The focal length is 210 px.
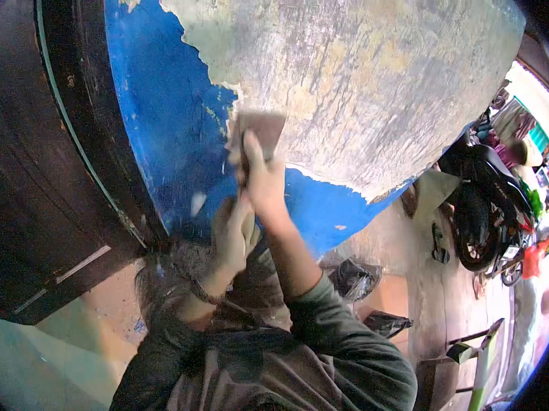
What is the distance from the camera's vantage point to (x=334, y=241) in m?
0.655

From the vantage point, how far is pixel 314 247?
0.698 meters

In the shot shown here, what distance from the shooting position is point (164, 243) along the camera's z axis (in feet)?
1.720

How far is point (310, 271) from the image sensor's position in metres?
0.329

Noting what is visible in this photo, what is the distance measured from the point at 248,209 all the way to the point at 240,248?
57 millimetres

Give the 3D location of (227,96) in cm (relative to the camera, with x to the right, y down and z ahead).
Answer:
(-6.6, -15.9, 27.3)

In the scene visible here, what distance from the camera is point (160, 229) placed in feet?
1.748

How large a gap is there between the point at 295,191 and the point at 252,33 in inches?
12.73

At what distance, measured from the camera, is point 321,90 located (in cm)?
25.6

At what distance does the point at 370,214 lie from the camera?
1.665 feet

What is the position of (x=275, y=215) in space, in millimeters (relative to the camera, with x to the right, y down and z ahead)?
(2, 13, 288)

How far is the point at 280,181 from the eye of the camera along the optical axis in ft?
0.971

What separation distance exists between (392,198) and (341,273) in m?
0.462

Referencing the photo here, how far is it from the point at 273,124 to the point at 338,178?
18.4 centimetres

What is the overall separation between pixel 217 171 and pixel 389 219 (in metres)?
1.064

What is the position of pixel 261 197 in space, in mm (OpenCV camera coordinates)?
(-18, -11, 279)

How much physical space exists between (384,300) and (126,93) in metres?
1.207

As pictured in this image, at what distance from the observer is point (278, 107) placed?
0.940 ft
